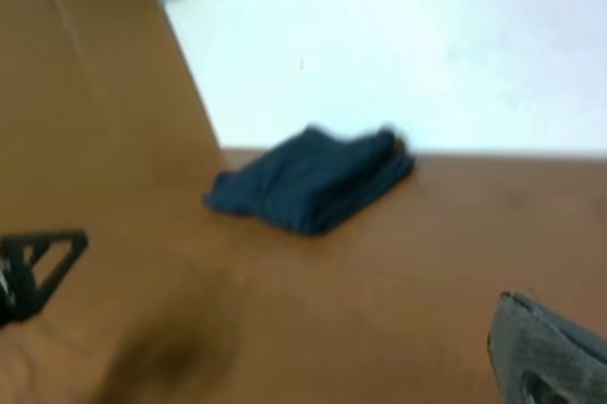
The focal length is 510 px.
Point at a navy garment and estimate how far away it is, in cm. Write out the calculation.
Location: (322, 174)
Edges: (248, 215), (397, 138)
Size in pixels = √((397 − 248)² + (215 − 138)²) = 168 px
Actual size ≈ 25.2 cm
Depth = focal length × actual size ÷ size in pixels = 510 × 25.2 ÷ 168 = 76.5 cm
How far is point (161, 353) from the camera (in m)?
0.550
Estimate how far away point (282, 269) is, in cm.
61.3
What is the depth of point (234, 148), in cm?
115.9
